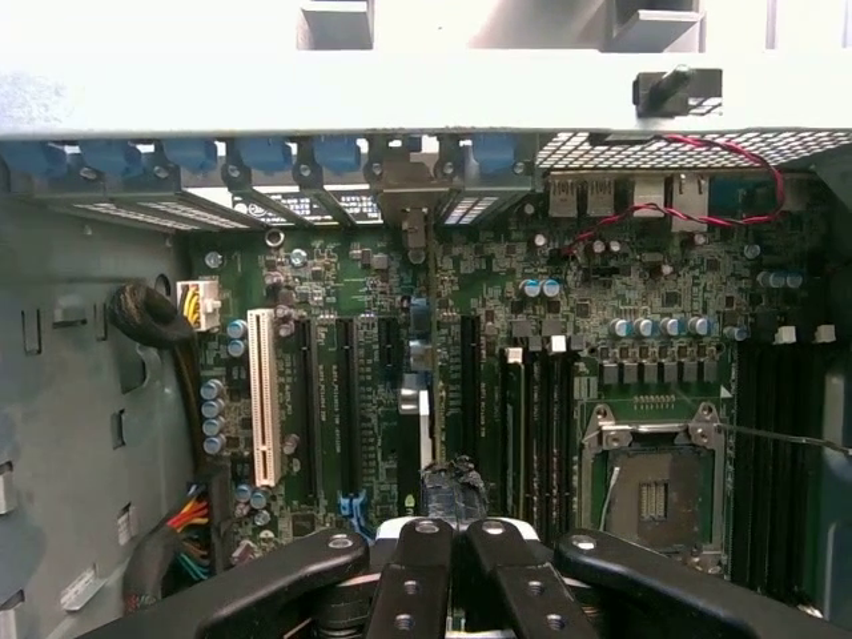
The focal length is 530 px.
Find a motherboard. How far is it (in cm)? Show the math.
Location: (554, 360)
Edges: (201, 357), (739, 380)
Span in the image = √((739 - 201)² + (380 - 357)²) = 538 px
Physical span ≈ 27.5 cm
Distance from the camera = focal length × physical span / span in the image = 530 × 27.5 / 538 = 27.1 cm
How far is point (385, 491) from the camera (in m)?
0.27
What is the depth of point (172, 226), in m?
0.23
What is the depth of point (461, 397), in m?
0.27
